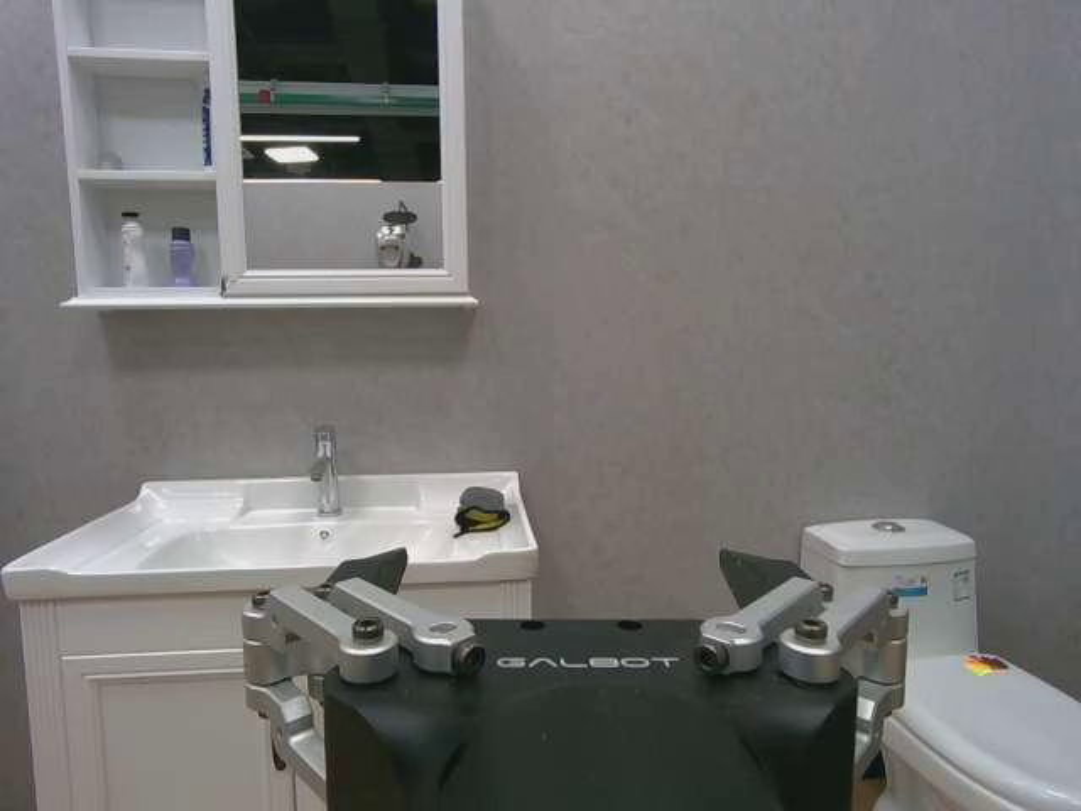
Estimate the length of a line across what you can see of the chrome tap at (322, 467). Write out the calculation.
Physical size ≈ 19.2 cm
Edge pixels: (320, 426), (326, 515)
Size in pixels = √((326 - 320)² + (515 - 426)²) = 89 px
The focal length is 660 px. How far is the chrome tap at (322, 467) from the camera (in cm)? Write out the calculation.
Depth = focal length · physical size / size in pixels = 660 · 19.2 / 89 = 142.4 cm
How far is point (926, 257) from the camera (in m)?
1.49
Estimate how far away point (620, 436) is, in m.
1.50
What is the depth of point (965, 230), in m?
1.48
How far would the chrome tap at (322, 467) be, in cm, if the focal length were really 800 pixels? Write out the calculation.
Depth = focal length · physical size / size in pixels = 800 · 19.2 / 89 = 172.6 cm
